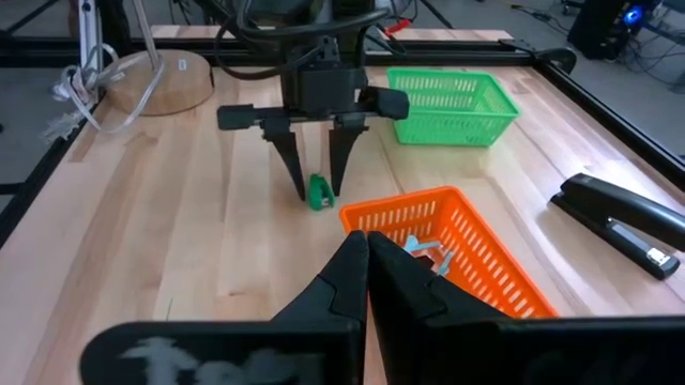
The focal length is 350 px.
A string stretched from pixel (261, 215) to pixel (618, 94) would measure 300.6 cm.
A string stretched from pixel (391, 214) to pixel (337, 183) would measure 7.1 cm.
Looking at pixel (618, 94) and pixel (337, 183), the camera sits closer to pixel (337, 183).
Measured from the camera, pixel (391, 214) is 30.2 cm away.
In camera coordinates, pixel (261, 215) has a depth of 34.8 cm.
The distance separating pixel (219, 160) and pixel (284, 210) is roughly 11.0 cm.
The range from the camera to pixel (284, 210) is 35.5 cm.
